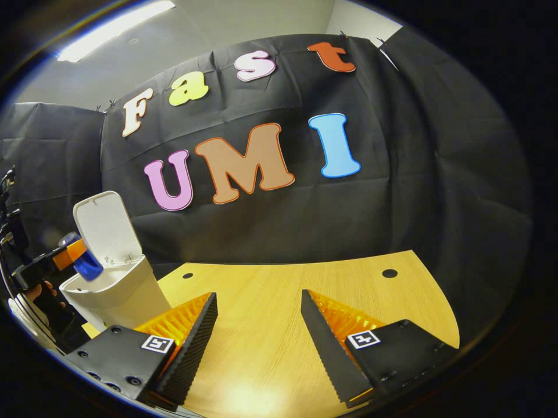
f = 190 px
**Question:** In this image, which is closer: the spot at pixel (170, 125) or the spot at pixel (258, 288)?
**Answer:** It's the spot at pixel (258, 288).

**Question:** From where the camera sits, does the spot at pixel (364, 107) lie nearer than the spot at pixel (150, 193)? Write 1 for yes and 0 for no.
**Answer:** 1

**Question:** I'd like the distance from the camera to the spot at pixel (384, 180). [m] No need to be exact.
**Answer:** It's about 0.72 m away.

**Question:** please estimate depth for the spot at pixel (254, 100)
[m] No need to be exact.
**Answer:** Approximately 0.76 m.

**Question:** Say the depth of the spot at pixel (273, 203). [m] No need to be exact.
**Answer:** Roughly 0.81 m from the viewpoint.

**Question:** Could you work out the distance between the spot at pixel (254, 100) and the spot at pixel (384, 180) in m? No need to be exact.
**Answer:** Close to 0.70 m.

